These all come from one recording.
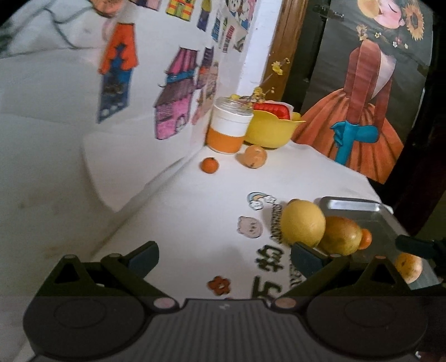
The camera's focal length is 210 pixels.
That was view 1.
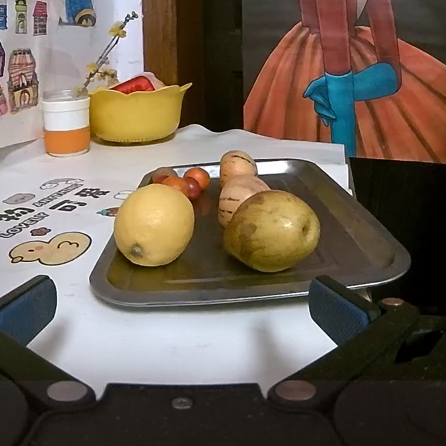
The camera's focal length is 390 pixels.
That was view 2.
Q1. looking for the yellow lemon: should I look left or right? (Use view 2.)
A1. left

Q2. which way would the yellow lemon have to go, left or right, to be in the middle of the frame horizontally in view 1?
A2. left

